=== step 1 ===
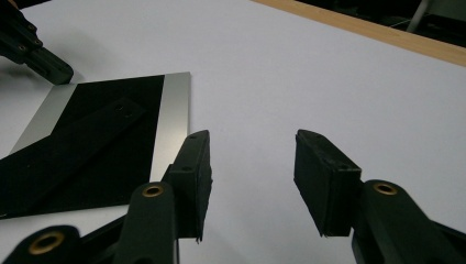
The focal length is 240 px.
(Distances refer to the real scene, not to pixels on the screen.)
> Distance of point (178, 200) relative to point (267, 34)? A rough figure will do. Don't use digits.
Thirty-two centimetres.
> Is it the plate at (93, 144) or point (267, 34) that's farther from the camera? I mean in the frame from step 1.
Point (267, 34).
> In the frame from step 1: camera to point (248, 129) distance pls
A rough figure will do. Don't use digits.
Twenty-two centimetres.
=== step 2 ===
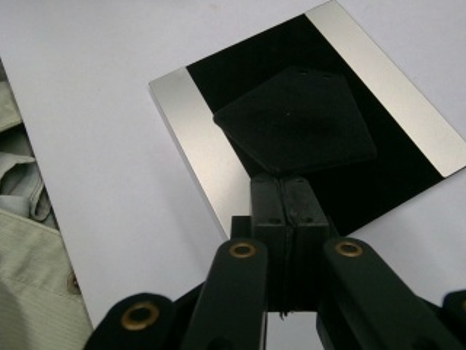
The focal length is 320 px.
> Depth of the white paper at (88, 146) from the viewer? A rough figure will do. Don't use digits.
Twenty-two centimetres.
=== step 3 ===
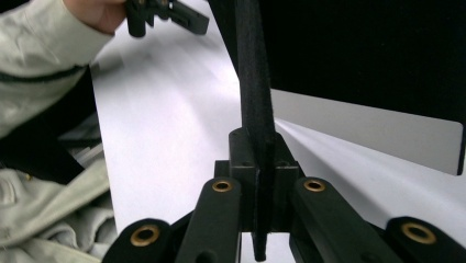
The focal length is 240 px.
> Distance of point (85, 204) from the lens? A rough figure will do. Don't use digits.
Twenty-seven centimetres.
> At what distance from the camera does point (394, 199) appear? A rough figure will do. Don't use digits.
Fifteen centimetres.
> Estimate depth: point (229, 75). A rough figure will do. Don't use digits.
Twenty-seven centimetres.
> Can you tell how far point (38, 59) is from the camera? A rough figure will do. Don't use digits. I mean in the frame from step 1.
Twenty-five centimetres.
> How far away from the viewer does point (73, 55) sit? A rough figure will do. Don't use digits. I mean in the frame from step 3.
Thirty-one centimetres.
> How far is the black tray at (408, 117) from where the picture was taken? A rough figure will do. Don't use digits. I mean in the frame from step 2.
Twenty centimetres.
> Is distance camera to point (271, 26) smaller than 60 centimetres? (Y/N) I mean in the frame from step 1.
Y.
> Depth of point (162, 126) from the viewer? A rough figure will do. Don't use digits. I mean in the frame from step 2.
Twenty-two centimetres.
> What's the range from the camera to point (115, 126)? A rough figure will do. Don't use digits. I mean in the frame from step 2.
Twenty-two centimetres.
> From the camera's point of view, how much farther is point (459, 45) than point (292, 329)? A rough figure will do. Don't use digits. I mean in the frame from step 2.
Five centimetres.
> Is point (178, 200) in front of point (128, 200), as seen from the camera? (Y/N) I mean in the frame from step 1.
Y.
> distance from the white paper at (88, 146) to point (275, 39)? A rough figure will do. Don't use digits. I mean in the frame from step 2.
Sixteen centimetres.
